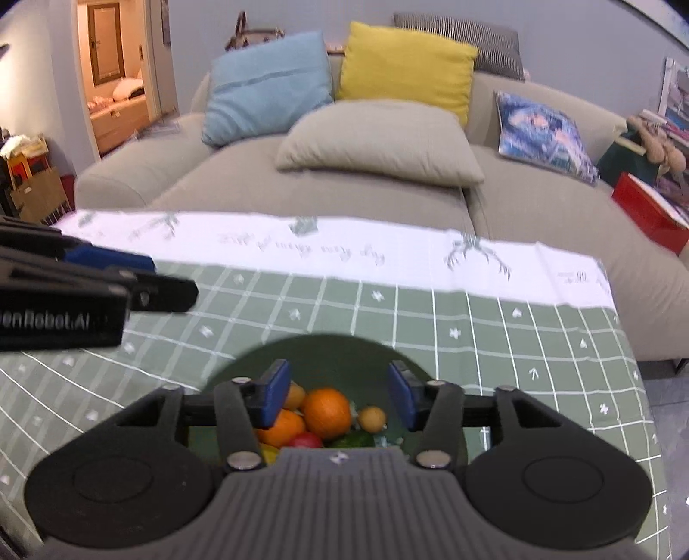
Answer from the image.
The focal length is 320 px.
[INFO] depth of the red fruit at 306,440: 222 mm
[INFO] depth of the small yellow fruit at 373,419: 251 mm
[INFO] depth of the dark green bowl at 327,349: 257 mm
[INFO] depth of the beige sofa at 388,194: 602 mm
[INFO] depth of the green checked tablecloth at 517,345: 339 mm
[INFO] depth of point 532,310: 380 mm
